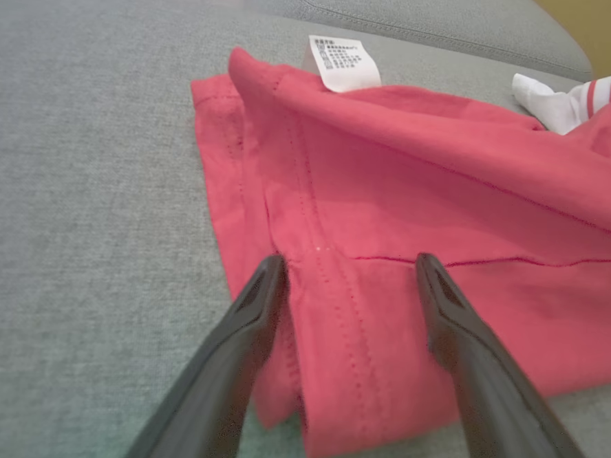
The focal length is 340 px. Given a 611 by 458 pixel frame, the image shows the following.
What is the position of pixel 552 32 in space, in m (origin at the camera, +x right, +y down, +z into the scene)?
(0.412, -0.333, 0.513)

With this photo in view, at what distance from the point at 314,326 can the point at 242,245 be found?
0.04m

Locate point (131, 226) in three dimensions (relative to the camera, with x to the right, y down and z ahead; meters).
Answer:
(-0.056, -0.001, 0.118)

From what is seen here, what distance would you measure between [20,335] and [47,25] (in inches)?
7.02

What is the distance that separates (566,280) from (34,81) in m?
0.23

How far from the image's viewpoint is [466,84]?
22.9 cm

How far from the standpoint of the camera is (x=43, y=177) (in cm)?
12.5

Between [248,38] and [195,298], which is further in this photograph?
[248,38]

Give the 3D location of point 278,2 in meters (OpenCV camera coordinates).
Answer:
(-0.034, -0.298, 0.452)

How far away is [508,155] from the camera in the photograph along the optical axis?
10.2 centimetres

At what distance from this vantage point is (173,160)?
0.14 m

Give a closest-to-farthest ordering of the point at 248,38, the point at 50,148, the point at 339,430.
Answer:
the point at 339,430, the point at 50,148, the point at 248,38

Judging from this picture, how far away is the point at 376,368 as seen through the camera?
0.271 feet

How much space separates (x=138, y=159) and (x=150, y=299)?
0.06 metres

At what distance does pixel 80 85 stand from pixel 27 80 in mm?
21

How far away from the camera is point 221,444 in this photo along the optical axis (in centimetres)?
6.2

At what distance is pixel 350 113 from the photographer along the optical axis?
0.11m

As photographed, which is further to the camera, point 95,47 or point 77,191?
point 95,47

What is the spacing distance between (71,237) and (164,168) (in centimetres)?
3.9

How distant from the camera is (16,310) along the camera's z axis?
9.8cm

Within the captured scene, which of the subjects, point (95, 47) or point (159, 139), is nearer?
point (159, 139)

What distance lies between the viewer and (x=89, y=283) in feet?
0.34

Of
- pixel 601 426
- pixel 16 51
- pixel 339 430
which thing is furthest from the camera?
pixel 16 51
